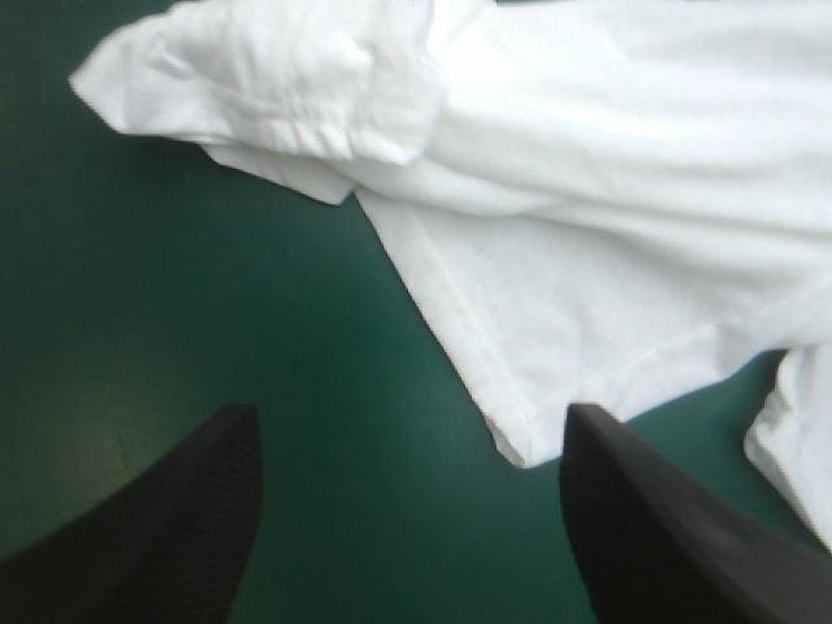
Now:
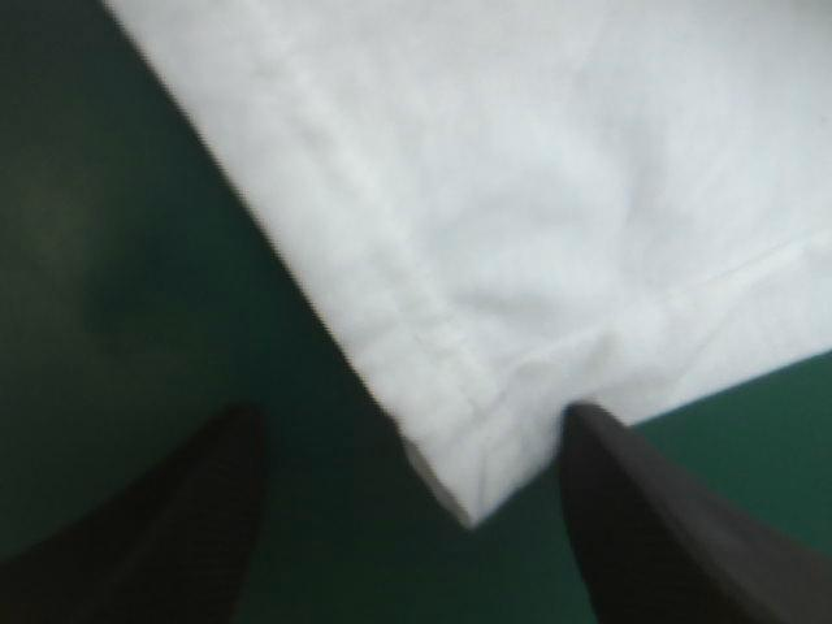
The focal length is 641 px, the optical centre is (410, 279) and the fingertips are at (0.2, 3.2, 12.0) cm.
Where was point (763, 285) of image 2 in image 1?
[643, 366]
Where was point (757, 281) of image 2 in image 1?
[640, 364]
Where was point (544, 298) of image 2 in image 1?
[551, 372]
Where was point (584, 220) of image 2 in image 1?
[564, 341]
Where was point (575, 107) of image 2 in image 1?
[555, 299]
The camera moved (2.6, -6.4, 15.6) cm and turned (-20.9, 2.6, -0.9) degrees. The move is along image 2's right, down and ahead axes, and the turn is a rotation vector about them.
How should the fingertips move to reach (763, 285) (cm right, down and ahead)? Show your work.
In image 1: (643, 366)
Lens distortion: small
With the camera's turn undone = (643, 366) rotated by (20.9, -2.6, 0.9) degrees = (614, 133)
Shift in y = 133 − 285 = -152 px
Pixels from centre = 133 − 279 = -146 px
Depth = (focal length × move down − pixels from centre × move ahead) ÷ shift = (641 × (-6.4) − (-146) × 15.6) ÷ (-152) = (-4102.4 − (-2277.6)) ÷ (-152) = -1824.8 ÷ (-152) = 12.0 cm
Right of the camera = (x − centre x) × depth ÷ focal length = (763 − 410) × 12.0 ÷ 641 = 6.6 cm
Down from the camera = (y − centre y) × depth ÷ focal length = (285 − 279) × 12.0 ÷ 641 = 0.1 cm
Offset = (right, down, depth) − fingertips = (6.6, 0.1, 12.0) − (0.2, 3.2, 12.0) = (6.4, -3.1, 0.0) cm
Between the fingers? no
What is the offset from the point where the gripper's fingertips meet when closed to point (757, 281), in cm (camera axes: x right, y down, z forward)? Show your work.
In image 1: (640, 364)
Lens distortion: small
With the camera's turn undone = (640, 364) rotated by (20.9, -2.6, 0.9) degrees = (612, 131)
Shift in y = 131 − 281 = -150 px
Pixels from centre = 131 − 279 = -148 px
Depth = (focal length × move down − pixels from centre × move ahead) ÷ shift = (641 × (-6.4) − (-148) × 15.6) ÷ (-150) = (-4102.4 − (-2308.8)) ÷ (-150) = -1793.6 ÷ (-150) = 12.0 cm
Right of the camera = (x − centre x) × depth ÷ focal length = (757 − 410) × 12.0 ÷ 641 = 6.5 cm
Down from the camera = (y − centre y) × depth ÷ focal length = (281 − 279) × 12.0 ÷ 641 = 0.0 cm
Offset = (right, down, depth) − fingertips = (6.5, 0.0, 12.0) − (0.2, 3.2, 12.0) = (6.3, -3.2, 0.0) cm
Between the fingers? no
